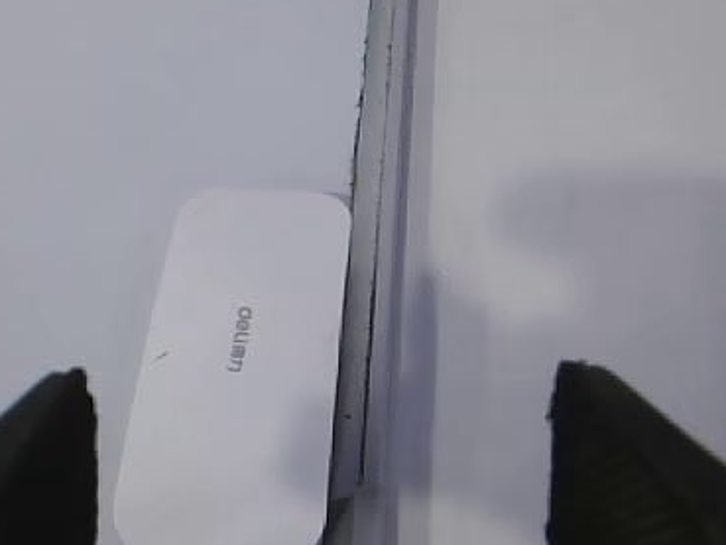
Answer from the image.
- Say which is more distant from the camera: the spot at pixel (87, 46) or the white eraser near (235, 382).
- The spot at pixel (87, 46)
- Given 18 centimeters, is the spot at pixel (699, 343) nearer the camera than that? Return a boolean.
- False
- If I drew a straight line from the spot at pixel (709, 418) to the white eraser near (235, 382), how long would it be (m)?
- 0.16 meters
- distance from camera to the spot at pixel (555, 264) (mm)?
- 370 millimeters
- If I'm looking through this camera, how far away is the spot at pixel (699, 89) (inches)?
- 16 inches
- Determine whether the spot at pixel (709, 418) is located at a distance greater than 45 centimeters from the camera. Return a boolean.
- False
